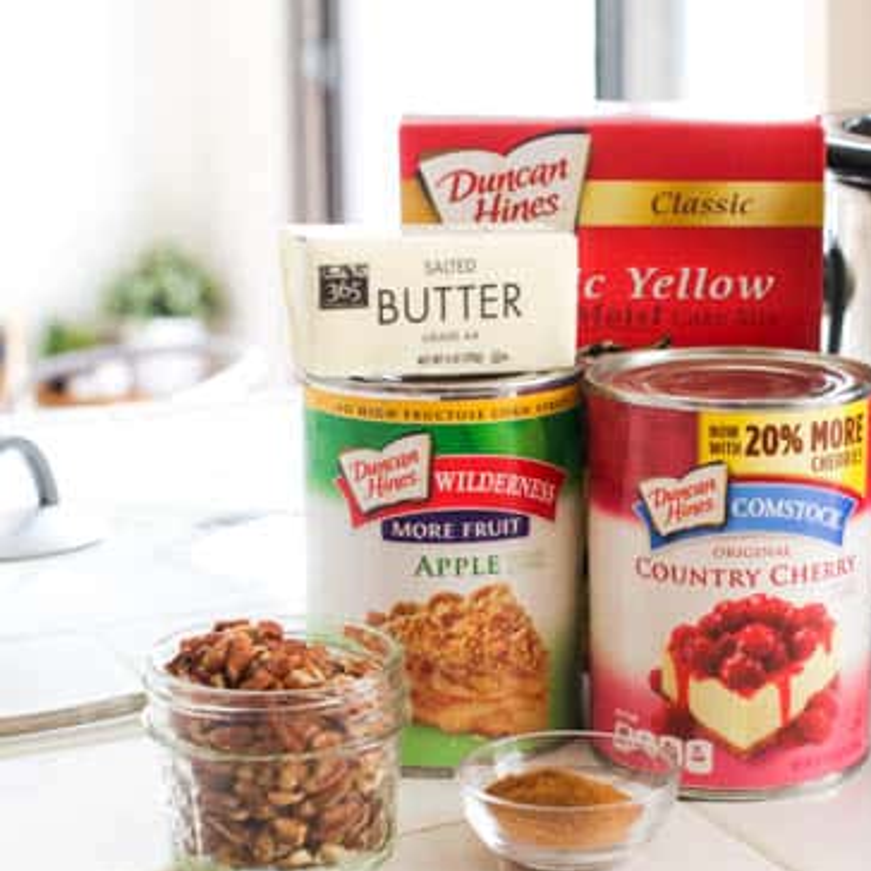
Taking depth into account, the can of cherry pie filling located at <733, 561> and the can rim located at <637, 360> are 7.2 cm apart.
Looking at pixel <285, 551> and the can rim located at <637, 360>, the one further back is pixel <285, 551>.
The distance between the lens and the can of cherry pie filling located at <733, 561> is 77.8 cm.
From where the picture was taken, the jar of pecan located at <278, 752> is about 73.7 cm away.
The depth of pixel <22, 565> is 99.7 cm.
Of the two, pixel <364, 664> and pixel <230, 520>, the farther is pixel <230, 520>.
